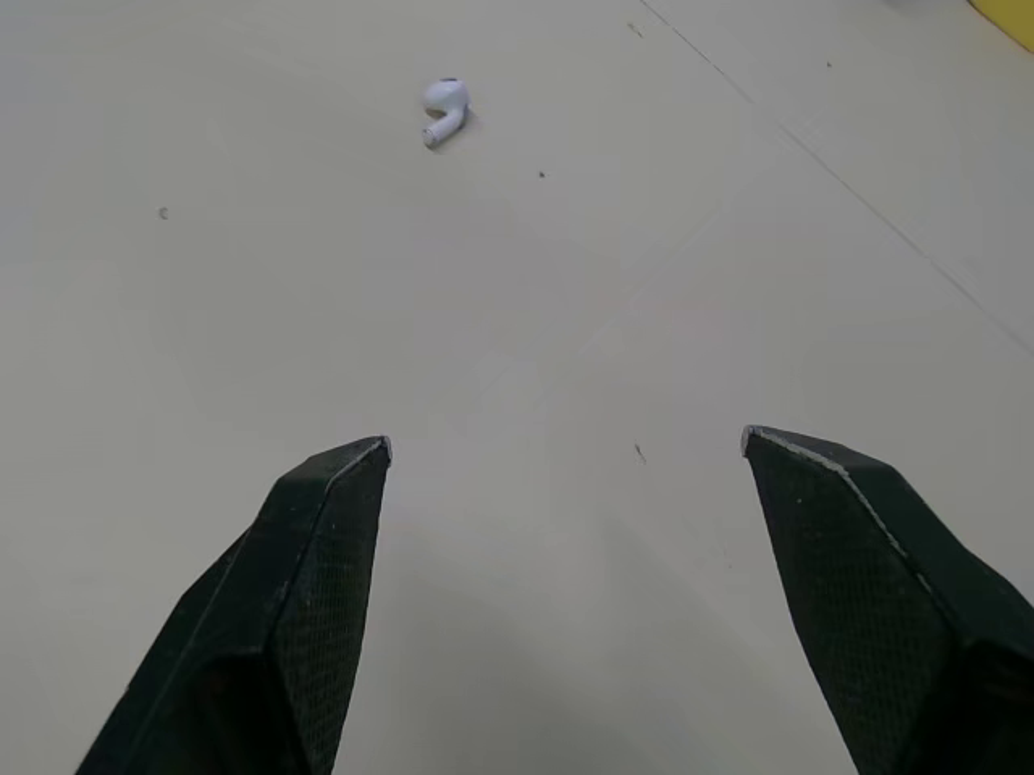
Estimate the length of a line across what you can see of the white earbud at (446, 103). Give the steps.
Real span ≈ 2.1 cm
Edge pixels: (446, 79), (446, 138)
Span in the image = 138 − 79 = 59 px
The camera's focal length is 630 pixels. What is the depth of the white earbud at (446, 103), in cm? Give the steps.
Distance = focal length × real span / span in the image = 630 × 2.1 / 59 = 22.4 cm
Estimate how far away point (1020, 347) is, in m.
0.27
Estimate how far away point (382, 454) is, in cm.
10.1
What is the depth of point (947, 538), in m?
0.07
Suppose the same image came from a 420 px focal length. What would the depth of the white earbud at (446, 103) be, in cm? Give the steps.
Distance = focal length × real span / span in the image = 420 × 2.1 / 59 = 14.9 cm
